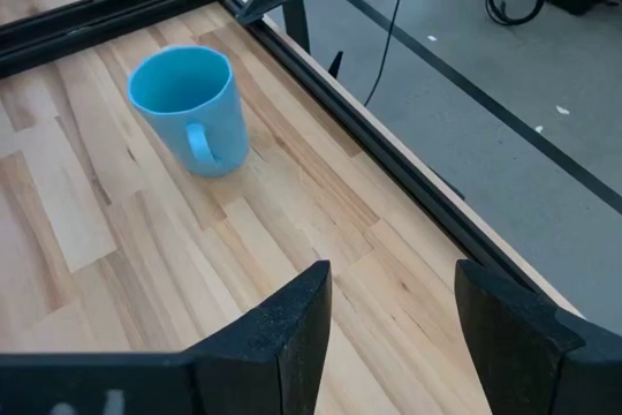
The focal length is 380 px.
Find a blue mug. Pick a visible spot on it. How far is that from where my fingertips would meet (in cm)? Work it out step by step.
Where the fingertips would meet: at (402, 273), depth ≈ 10.9 cm
Blue mug: at (182, 91), depth ≈ 36.9 cm
Forward = object depth - fingertip depth = 36.9 - 10.9 = 26.0 cm
Right of the fingertips ≈ -19.2 cm
Down from the fingertips ≈ -13.5 cm
Distance = sqrt(forward^2 + right^2 + down^2) = sqrt(26.0^2 + (-19.2)^2 + (-13.5)^2) = 35.0 cm
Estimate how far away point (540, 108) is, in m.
1.687
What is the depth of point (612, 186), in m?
1.471
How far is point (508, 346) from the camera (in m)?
0.076
